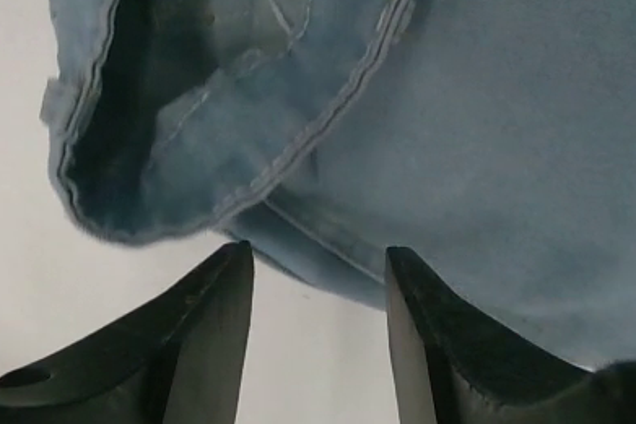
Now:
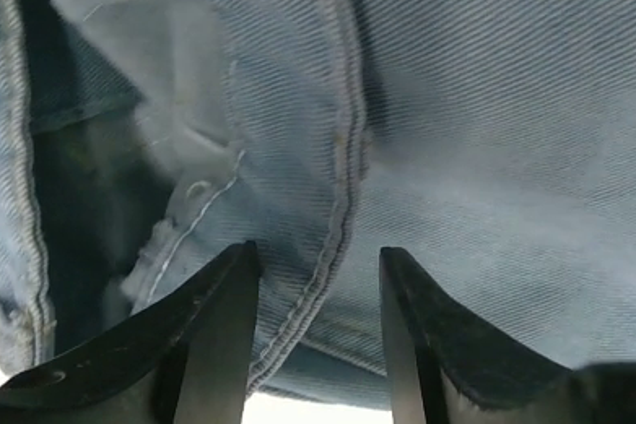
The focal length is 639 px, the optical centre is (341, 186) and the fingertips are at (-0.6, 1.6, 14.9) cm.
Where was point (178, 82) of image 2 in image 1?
out of view
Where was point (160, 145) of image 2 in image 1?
[230, 19]
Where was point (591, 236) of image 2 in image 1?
[547, 168]
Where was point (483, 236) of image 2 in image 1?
[462, 161]
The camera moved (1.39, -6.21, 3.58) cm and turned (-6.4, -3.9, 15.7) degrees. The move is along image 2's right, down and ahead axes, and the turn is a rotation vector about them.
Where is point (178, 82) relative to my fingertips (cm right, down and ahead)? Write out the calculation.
Same point in image 1: out of view, so can't triangulate
Depth by eye: about 14.9 cm
Right of the camera = (x - centre x) * depth / focal length = (178 - 341) * 14.9 / 639 = -3.8 cm
Down from the camera = (y - centre y) * depth / focal length = (82 - 186) * 14.9 / 639 = -2.4 cm
Offset = (right, down, depth) - fingertips = (-3.8, -2.4, 14.9) - (-0.6, 1.6, 14.9) = (-3.2, -4.0, 0.0) cm
Between the fingers? no
